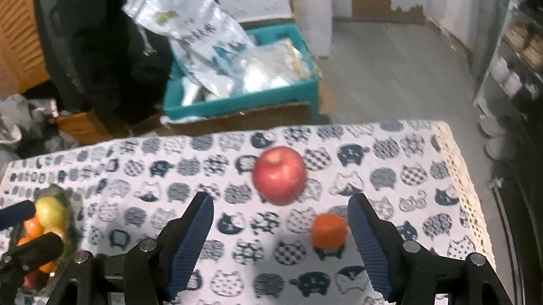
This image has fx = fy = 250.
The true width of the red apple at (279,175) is 68 millimeters.
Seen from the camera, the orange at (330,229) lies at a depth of 263 millimeters.
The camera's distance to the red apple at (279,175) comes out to 289 millimeters.
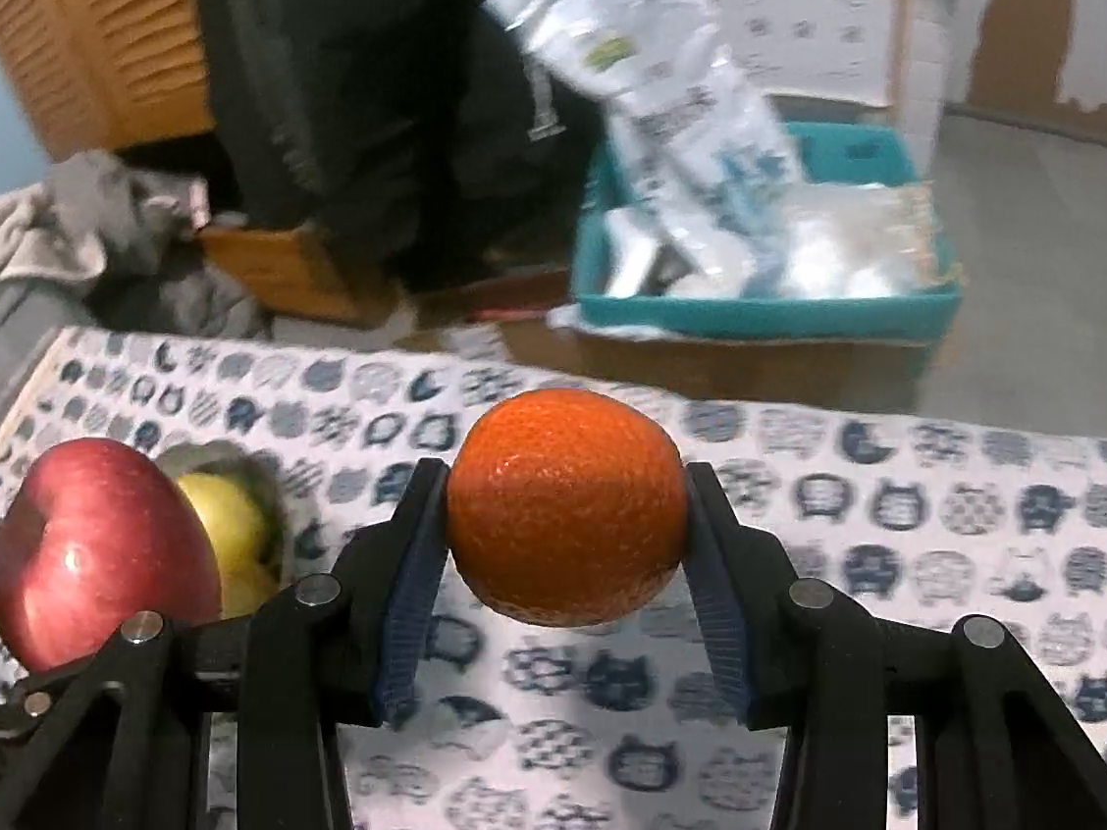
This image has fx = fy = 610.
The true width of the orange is 41 millimeters.
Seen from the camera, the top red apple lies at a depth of 99 millimeters.
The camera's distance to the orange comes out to 95 millimeters.
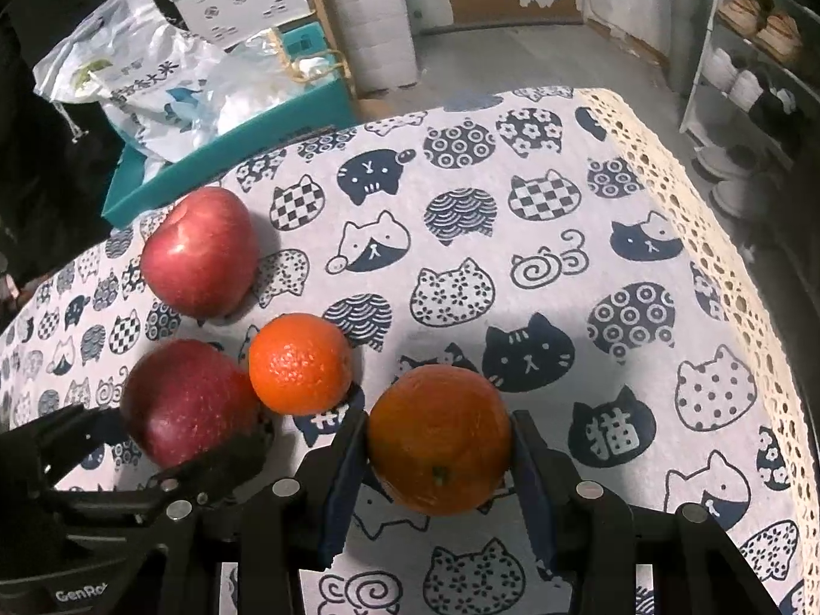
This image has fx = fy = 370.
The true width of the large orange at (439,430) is 42 millimeters.
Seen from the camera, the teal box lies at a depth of 337 millimeters.
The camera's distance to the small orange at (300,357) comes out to 139 millimeters.
